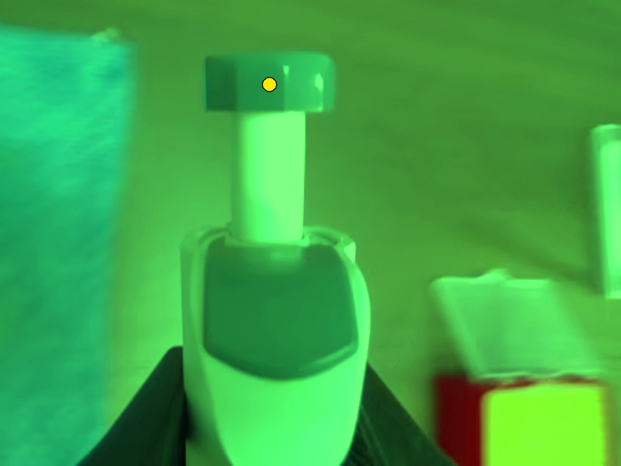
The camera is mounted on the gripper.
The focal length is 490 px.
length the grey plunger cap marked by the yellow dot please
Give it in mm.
19

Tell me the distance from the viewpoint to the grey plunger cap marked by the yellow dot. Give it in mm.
69

